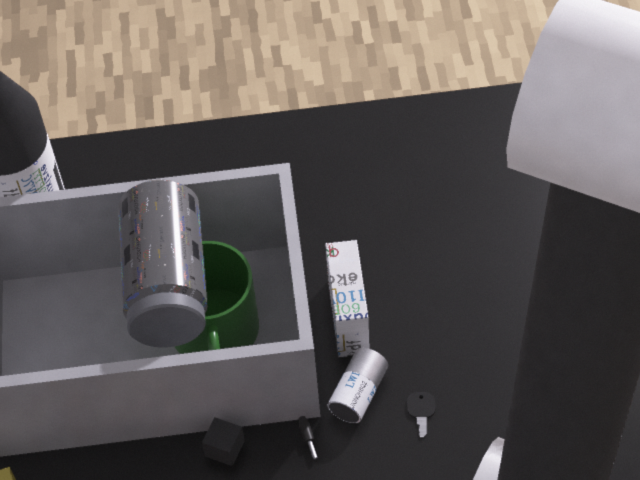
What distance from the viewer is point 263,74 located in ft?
9.079

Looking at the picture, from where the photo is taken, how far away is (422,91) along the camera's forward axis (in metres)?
2.725

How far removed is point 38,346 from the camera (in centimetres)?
137.7

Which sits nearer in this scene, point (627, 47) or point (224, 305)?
point (627, 47)

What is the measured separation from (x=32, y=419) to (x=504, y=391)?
42.2cm

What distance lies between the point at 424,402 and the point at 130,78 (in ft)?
5.213

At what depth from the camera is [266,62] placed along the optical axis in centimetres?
278.4

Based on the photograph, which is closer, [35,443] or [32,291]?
[35,443]

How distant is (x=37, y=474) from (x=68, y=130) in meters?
1.481

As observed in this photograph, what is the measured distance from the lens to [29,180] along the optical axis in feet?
4.350

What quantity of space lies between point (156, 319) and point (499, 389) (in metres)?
0.325

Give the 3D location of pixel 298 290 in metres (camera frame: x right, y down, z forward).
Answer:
(-0.019, 0.044, 1.260)

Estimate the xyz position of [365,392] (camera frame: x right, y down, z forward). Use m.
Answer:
(0.041, 0.136, 1.304)

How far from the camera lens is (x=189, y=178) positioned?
1.335 m

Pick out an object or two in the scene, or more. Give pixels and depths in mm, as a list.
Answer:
- block (223, 441): 1284 mm
- jar (162, 263): 1238 mm

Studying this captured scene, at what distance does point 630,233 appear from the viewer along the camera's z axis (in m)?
0.762

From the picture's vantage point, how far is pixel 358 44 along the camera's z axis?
2.800 meters

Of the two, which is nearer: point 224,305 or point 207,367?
point 207,367
